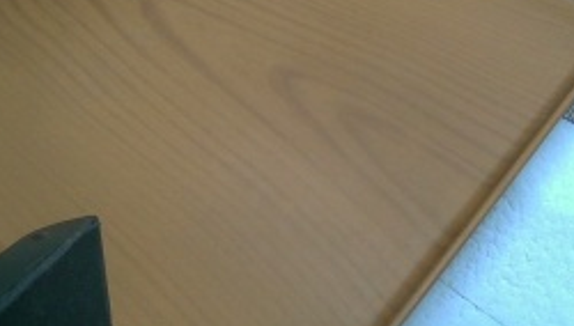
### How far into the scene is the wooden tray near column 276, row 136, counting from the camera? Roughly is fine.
Estimated at 216 millimeters.

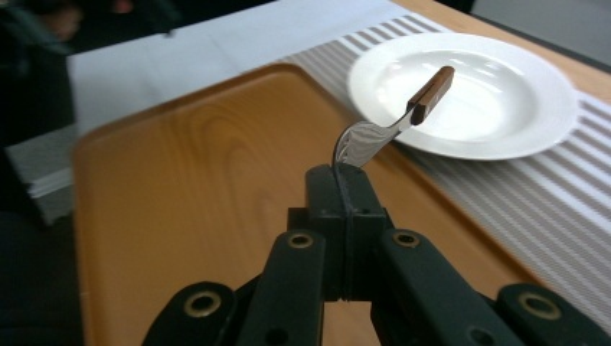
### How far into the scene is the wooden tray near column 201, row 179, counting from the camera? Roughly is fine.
Estimated at 288 millimeters.

